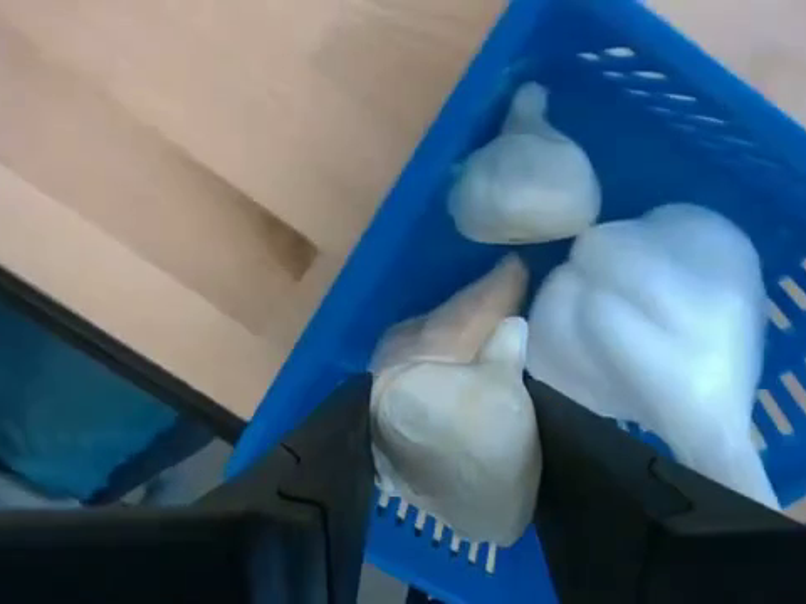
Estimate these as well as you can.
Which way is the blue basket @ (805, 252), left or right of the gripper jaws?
right
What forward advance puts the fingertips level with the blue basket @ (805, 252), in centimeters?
3.3
